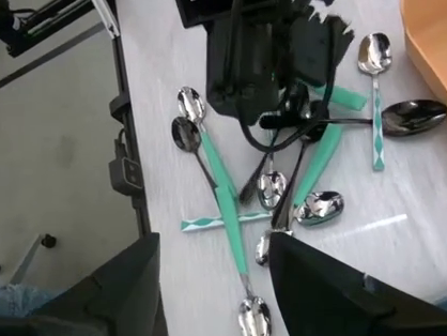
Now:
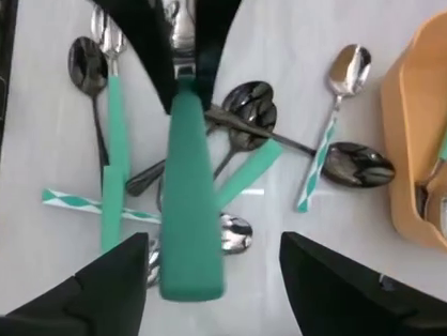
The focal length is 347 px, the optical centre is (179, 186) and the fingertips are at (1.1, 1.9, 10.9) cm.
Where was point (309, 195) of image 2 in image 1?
[380, 153]
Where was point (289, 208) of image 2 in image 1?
[367, 169]
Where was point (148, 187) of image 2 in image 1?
[250, 194]
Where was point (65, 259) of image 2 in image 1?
[209, 265]
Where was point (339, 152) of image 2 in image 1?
[389, 113]
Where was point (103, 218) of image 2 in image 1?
[226, 226]
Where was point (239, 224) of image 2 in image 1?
[326, 193]
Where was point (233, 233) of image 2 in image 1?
[324, 201]
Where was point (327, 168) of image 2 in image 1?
[386, 128]
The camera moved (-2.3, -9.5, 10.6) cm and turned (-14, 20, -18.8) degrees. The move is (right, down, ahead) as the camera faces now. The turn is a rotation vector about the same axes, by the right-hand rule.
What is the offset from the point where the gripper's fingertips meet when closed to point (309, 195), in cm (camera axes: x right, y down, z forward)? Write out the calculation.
In image 1: (380, 153)
Lens distortion: small
Corrected for the turn = (380, 153) rotated by (14, -20, 18.8) degrees = (259, 118)
Disparity in y = 118 - 195 = -77 px
Pixels from centre = 118 - 186 = -68 px
Depth = (focal length × move down - pixels from centre × move ahead) / disparity = (347 × (-9.5) - (-68) × 10.6) / (-77) = (-3296.5 - (-720.8)) / (-77) = -2575.7 / (-77) = 33.5 cm
Right of the camera = (x - centre x) × depth / focal length = (309 - 179) × 33.5 / 347 = 12.6 cm
Down from the camera = (y - centre y) × depth / focal length = (195 - 186) × 33.5 / 347 = 0.9 cm
Offset = (right, down, depth) - fingertips = (12.6, 0.9, 33.5) - (1.1, 1.9, 10.9) = (11.5, -1.0, 22.6) cm
If I closed now, would that point be between the fingertips? no
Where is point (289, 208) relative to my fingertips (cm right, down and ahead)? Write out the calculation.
In image 1: (367, 169)
Lens distortion: small
Corrected for the turn = (367, 169) rotated by (14, -20, 18.8) degrees = (243, 127)
Disparity in y = 127 - 208 = -81 px
Pixels from centre = 127 - 186 = -59 px
Depth = (focal length × move down - pixels from centre × move ahead) / disparity = (347 × (-9.5) - (-59) × 10.6) / (-81) = (-3296.5 - (-625.4)) / (-81) = -2671.1 / (-81) = 33.0 cm
Right of the camera = (x - centre x) × depth / focal length = (289 - 179) × 33.0 / 347 = 10.5 cm
Down from the camera = (y - centre y) × depth / focal length = (208 - 186) × 33.0 / 347 = 2.1 cm
Offset = (right, down, depth) - fingertips = (10.5, 2.1, 33.0) - (1.1, 1.9, 10.9) = (9.4, 0.2, 22.1) cm
If I closed now, would that point be between the fingertips? no
